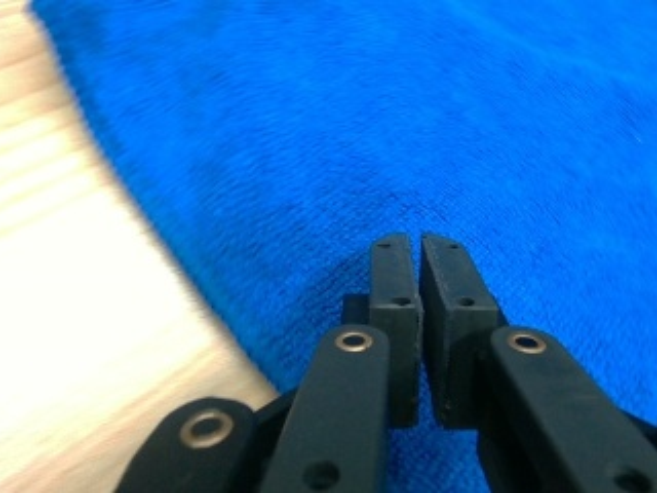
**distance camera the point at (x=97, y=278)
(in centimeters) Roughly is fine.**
The depth is 12 centimeters.

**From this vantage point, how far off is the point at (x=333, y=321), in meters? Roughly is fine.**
Looks like 0.10 meters.

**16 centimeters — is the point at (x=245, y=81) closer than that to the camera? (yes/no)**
yes

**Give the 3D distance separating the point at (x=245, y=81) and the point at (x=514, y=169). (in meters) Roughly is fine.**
Straight line: 0.09 meters.

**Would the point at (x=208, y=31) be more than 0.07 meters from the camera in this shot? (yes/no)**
yes

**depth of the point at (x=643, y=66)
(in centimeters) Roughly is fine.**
Around 18 centimeters.

